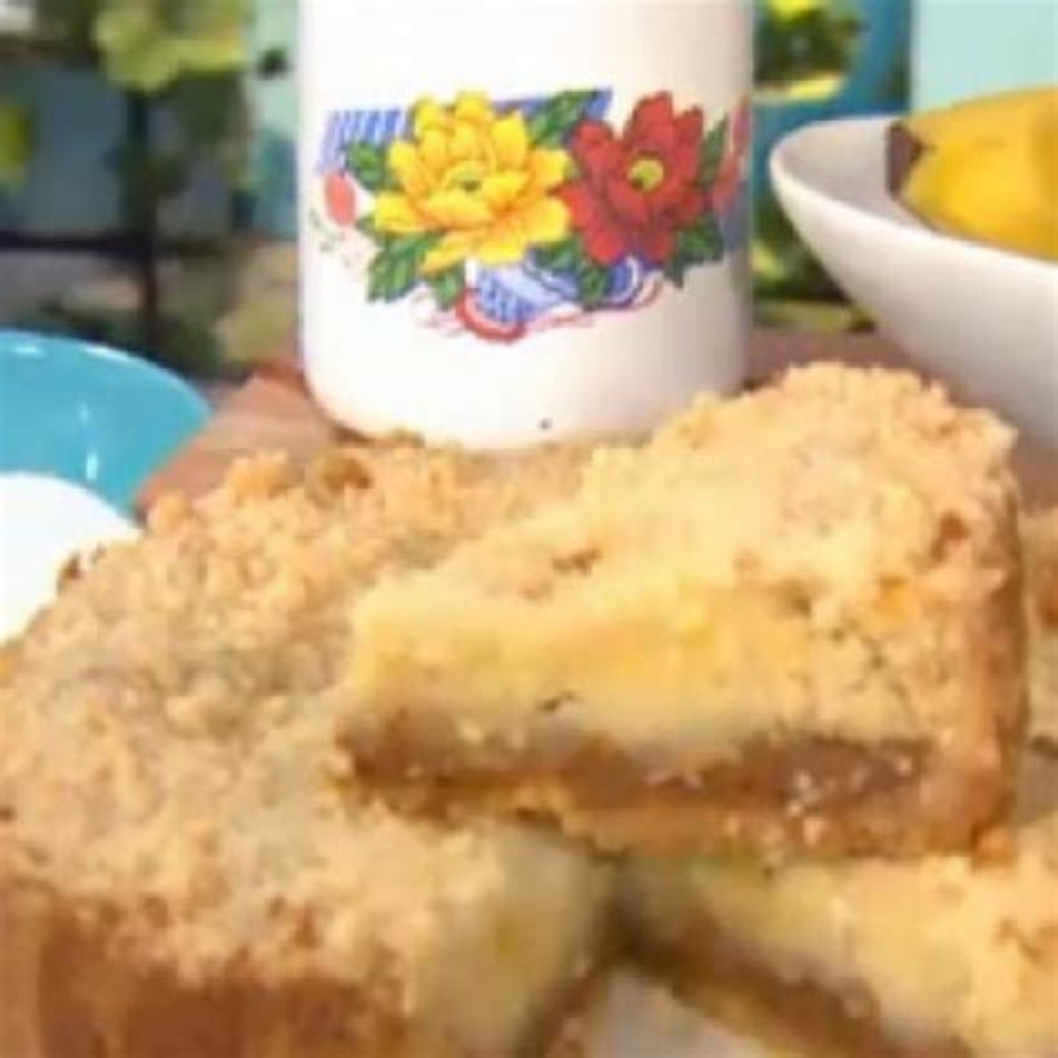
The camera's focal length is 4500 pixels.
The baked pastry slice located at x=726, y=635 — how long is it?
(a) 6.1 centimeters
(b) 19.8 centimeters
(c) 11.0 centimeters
c
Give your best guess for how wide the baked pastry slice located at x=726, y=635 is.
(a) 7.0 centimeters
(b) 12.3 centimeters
a
